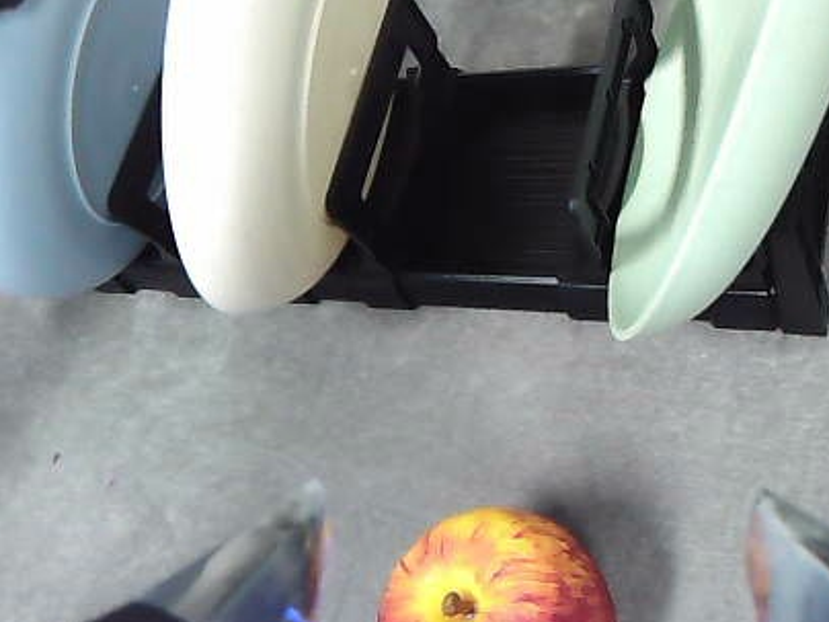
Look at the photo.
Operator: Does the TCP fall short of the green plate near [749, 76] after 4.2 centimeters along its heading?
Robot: Yes
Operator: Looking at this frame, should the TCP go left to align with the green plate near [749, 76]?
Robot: No
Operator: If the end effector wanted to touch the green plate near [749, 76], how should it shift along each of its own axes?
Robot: 4.4 centimeters to the right / 5.3 centimeters up / 10.1 centimeters forward
